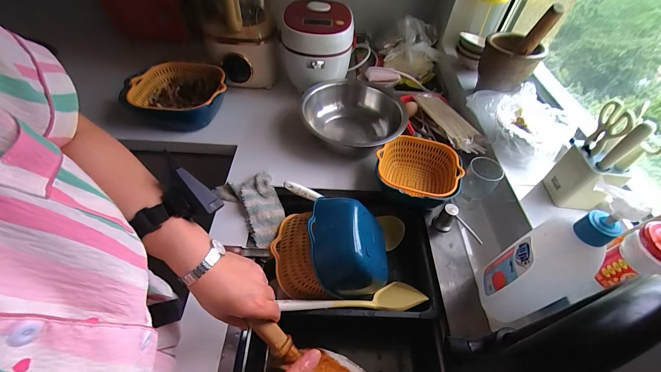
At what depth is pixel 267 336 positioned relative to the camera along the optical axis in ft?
1.338

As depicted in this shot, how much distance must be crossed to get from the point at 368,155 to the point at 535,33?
44.2cm

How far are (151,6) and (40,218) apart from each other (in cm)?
107.1

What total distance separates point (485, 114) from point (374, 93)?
296mm

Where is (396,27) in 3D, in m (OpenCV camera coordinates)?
(0.224, -0.540, 0.970)

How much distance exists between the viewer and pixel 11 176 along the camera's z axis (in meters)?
0.184

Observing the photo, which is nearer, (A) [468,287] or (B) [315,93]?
(A) [468,287]

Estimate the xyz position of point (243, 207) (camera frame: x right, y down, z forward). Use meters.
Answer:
(-0.193, 0.047, 0.627)

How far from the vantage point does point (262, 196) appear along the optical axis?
2.081 feet

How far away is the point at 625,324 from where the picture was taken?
14.6cm

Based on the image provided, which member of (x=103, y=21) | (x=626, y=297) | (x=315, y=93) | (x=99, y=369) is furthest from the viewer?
(x=103, y=21)

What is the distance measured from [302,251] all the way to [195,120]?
0.467 meters

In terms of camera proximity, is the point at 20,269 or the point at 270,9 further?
the point at 270,9

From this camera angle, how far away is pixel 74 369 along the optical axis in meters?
0.210

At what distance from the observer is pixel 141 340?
25.6cm

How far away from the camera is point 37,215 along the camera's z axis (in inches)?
7.68

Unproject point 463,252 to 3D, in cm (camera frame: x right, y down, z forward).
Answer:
(27.9, 13.9, 59.7)

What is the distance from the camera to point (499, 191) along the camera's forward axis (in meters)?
0.616

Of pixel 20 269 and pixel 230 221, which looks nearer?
pixel 20 269

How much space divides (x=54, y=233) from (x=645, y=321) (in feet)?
1.202

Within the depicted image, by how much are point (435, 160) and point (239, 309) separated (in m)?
0.548

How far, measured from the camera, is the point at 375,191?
68.7 cm

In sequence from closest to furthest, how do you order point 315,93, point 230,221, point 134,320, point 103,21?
point 134,320 < point 230,221 < point 315,93 < point 103,21
